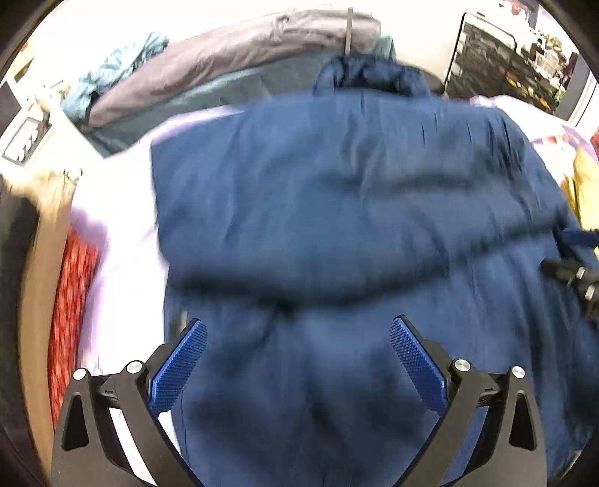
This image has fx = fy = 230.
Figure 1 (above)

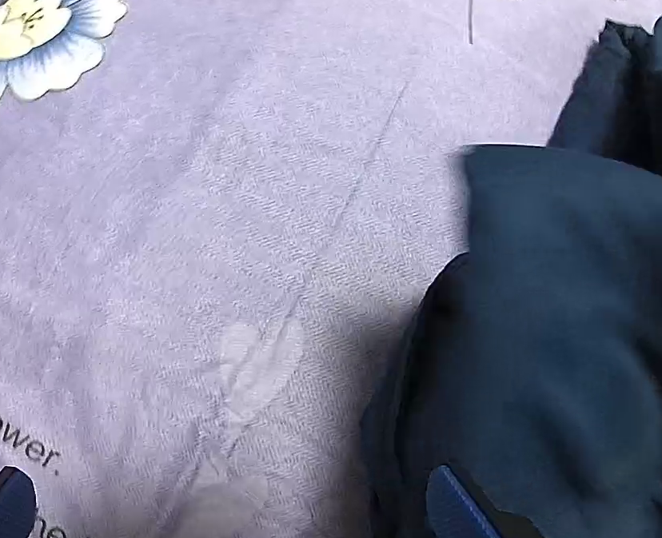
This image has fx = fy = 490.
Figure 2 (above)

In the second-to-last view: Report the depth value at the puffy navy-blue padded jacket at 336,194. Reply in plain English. The depth is 192 mm.
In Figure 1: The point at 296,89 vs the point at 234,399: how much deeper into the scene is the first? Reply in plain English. 496 mm, approximately.
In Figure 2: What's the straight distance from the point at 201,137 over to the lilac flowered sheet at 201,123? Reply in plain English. About 8 mm.
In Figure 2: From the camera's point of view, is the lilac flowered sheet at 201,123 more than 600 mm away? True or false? False
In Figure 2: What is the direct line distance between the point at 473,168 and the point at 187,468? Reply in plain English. It comes to 205 mm.
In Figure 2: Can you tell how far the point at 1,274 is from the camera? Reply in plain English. Somewhere near 203 mm.
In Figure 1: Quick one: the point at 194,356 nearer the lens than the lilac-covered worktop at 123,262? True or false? True
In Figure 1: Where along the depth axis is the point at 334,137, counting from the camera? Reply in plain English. 198 mm, roughly.
